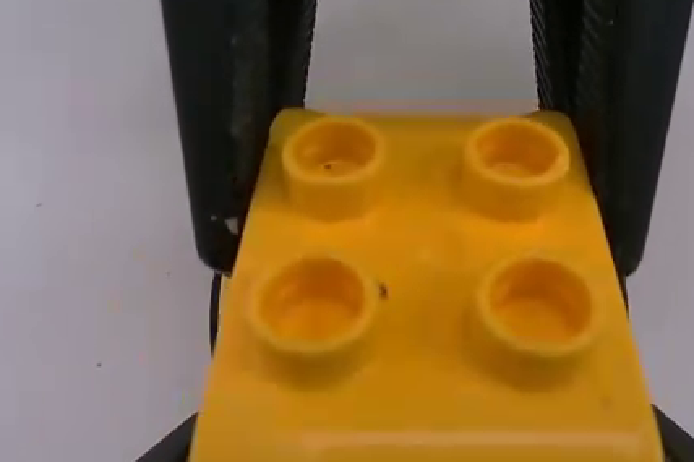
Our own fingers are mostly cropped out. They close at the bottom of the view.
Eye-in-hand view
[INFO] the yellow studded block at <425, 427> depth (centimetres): 5
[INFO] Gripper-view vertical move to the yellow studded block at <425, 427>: up
